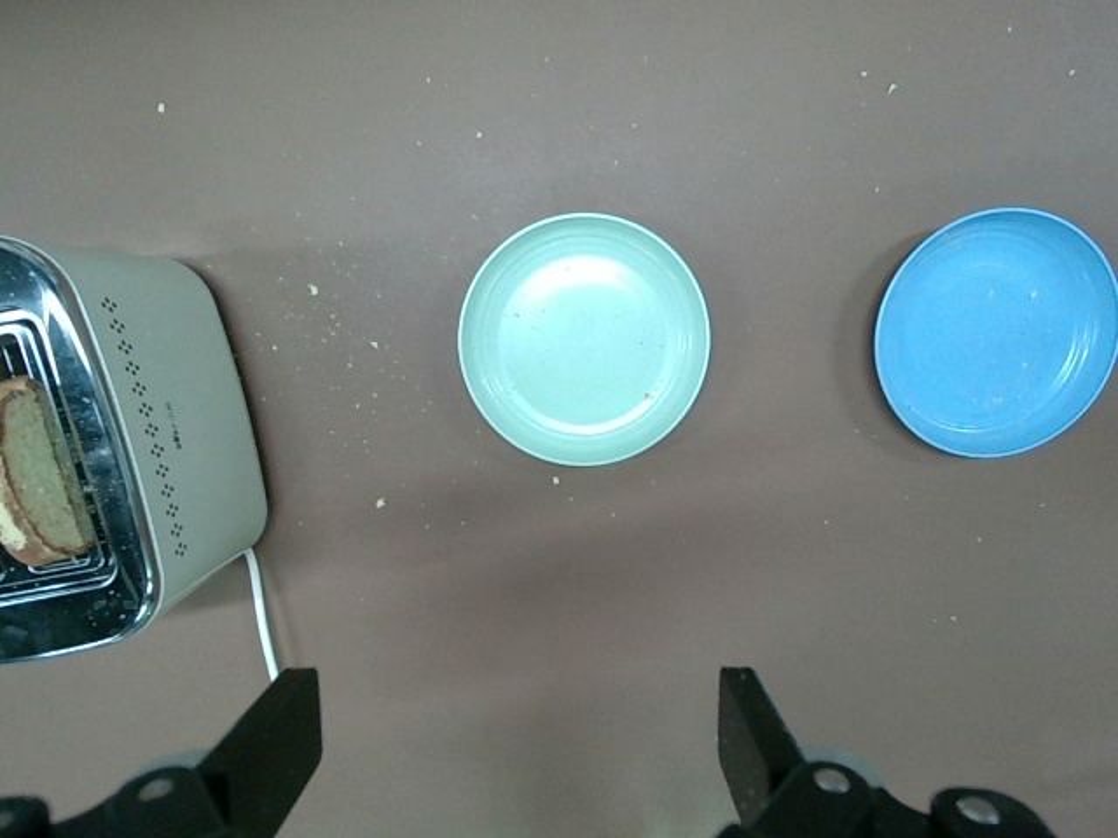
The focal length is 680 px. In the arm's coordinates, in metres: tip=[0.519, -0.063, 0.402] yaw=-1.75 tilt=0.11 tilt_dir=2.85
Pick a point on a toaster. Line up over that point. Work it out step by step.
Toaster: at (117, 332)
Where the gripper would land: (557, 406)
Gap right in the picture ≈ -0.260 m
Gap up in the picture ≈ 0.075 m
Picture right, in the arm's axes = (cos(yaw), sin(yaw)) = (cos(-1.75), sin(-1.75)) = (-0.178, -0.984)
Picture up, in the arm's axes = (-sin(yaw), cos(yaw)) = (0.984, -0.178)
Move = gap right × picture right + gap up × picture up = -0.260 × (-0.178, -0.984) + 0.075 × (0.984, -0.178) = (0.120, 0.242) m
New position = tip + move = (0.519, -0.063) + (0.120, 0.242) = (0.639, 0.179) m
Length of the move = √(0.120² + 0.242²) = 0.270 m
Already lined up (within 0.02 m)? 0.270 ≥ 0.02, so no
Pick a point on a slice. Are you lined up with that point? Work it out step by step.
Slice: at (44, 515)
Where the gripper would land: (557, 406)
Gap right in the picture ≈ -0.278 m
Gap up in the picture ≈ -0.022 m
Picture right, in the arm's axes = (cos(yaw), sin(yaw)) = (cos(-1.75), sin(-1.75)) = (-0.178, -0.984)
Picture up, in the arm's axes = (-sin(yaw), cos(yaw)) = (0.984, -0.178)
Move = gap right × picture right + gap up × picture up = -0.278 × (-0.178, -0.984) + (-0.022) × (0.984, -0.178) = (0.028, 0.277) m
New position = tip + move = (0.519, -0.063) + (0.028, 0.277) = (0.547, 0.214) m
Length of the move = √(0.028² + 0.277²) = 0.278 m
Lined up (within 0.02 m)? 0.278 ≥ 0.02, so no
